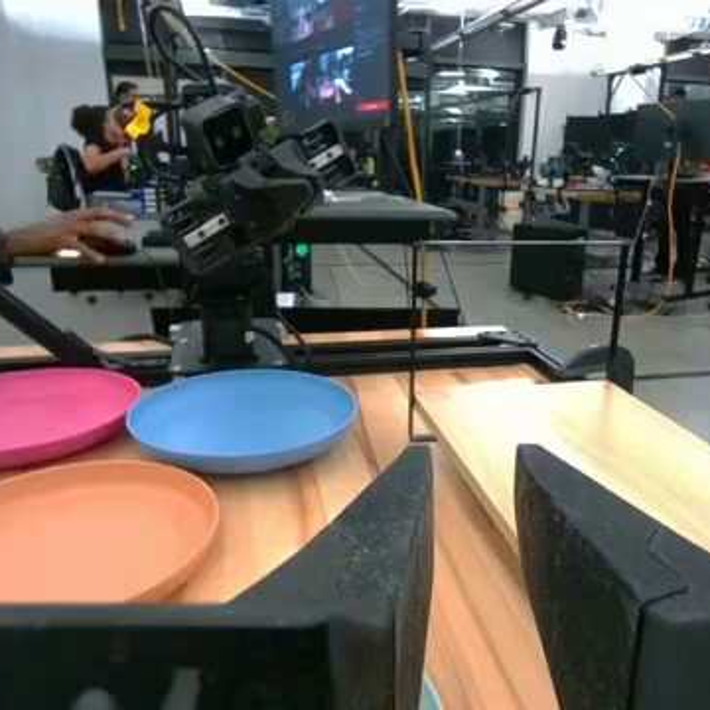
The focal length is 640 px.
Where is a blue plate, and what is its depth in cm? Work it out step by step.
Pixel: (241, 421)
Opposite edges: (127, 421), (352, 421)
Size in pixels = 352 − 127 = 225 px
Real size ≈ 19.1 cm
Depth = focal length × real size ÷ size in pixels = 640 × 19.1 ÷ 225 = 54.3 cm
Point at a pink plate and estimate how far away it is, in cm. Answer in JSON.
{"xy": [10, 421], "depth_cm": 58.8}
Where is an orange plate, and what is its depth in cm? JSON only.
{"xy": [89, 531], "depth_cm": 43.5}
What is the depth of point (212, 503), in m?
0.444
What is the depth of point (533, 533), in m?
0.097
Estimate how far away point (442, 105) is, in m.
4.804
